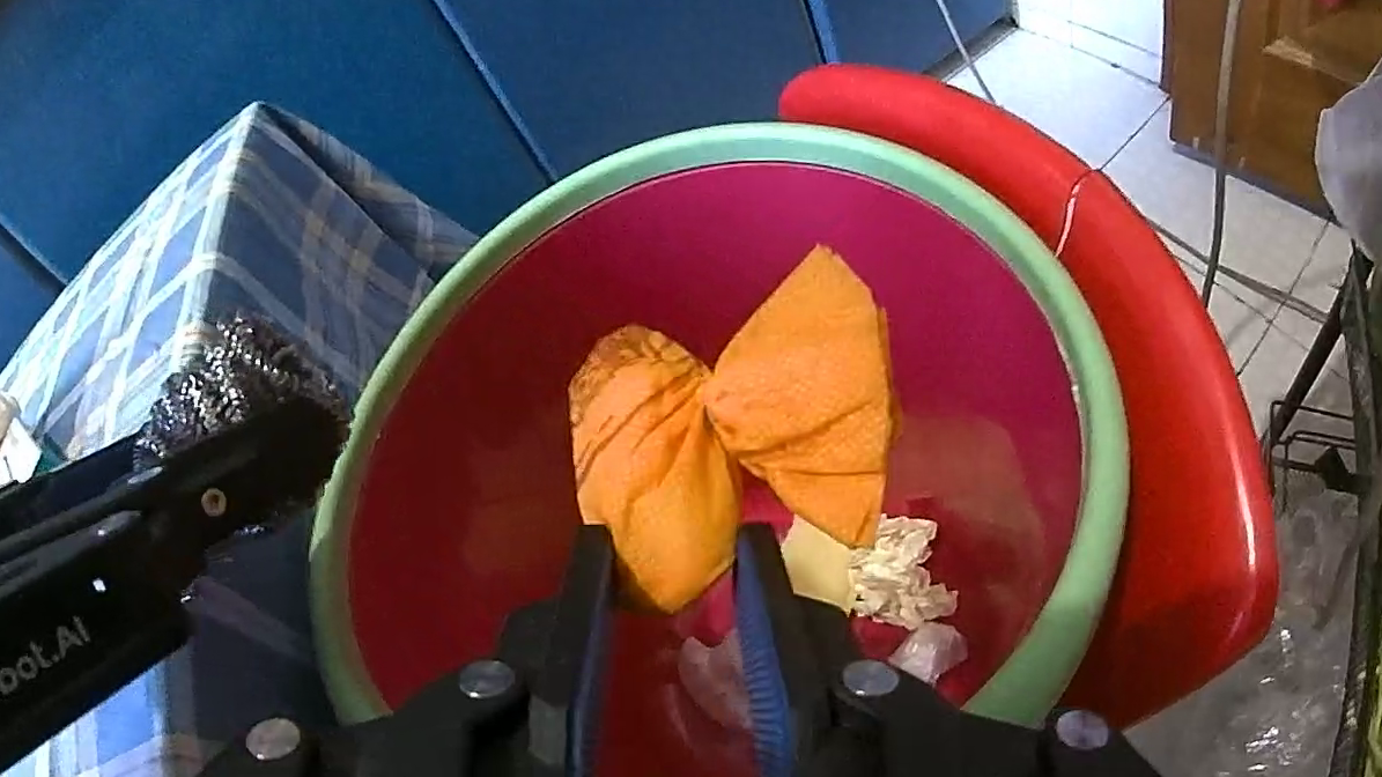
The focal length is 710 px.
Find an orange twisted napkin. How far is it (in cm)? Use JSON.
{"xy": [795, 405], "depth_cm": 11.6}
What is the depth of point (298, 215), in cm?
32.9
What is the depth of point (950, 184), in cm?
20.7
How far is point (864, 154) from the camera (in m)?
0.227
